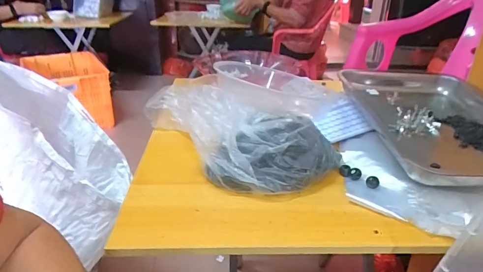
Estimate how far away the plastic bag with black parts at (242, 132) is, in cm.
48.2
